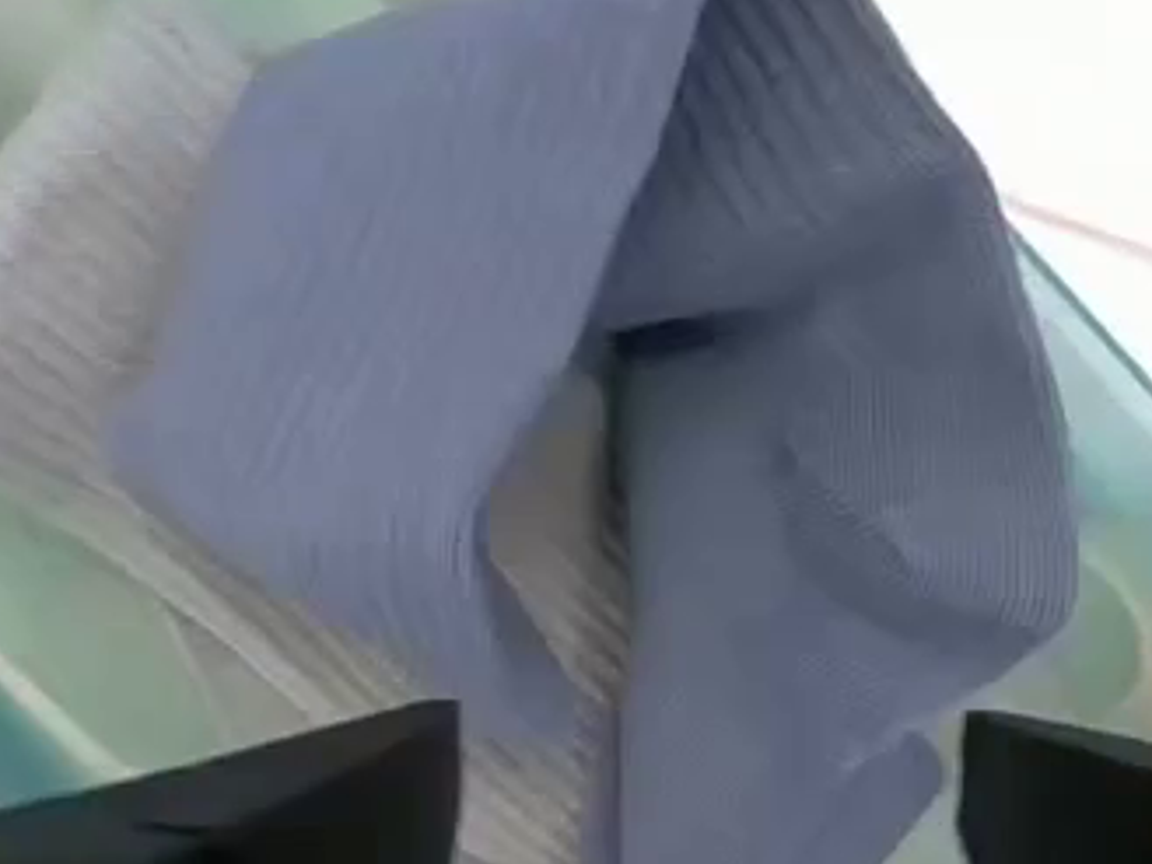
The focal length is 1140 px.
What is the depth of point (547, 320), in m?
0.156
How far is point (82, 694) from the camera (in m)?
0.222
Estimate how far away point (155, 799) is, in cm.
7.0
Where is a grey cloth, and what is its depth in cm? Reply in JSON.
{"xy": [628, 148], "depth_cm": 14.9}
